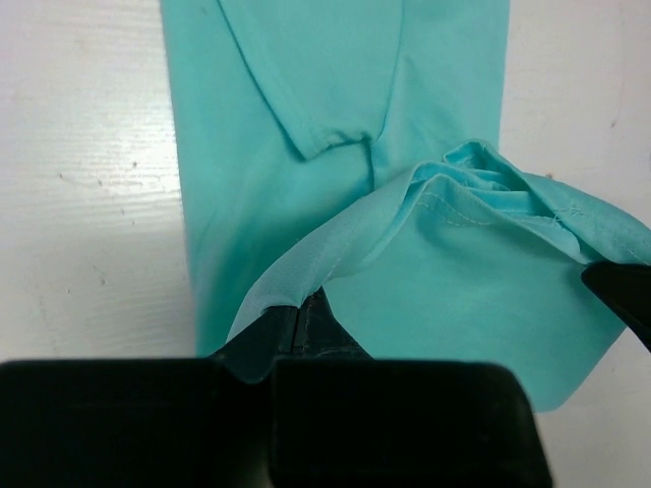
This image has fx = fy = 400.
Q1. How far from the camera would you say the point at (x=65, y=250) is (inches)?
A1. 8

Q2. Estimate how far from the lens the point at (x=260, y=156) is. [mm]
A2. 235

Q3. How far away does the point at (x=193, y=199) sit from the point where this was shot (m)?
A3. 0.23

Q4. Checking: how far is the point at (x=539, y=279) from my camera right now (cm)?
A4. 20

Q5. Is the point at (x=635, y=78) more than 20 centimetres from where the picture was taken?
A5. yes

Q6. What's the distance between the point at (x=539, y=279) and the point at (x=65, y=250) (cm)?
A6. 25

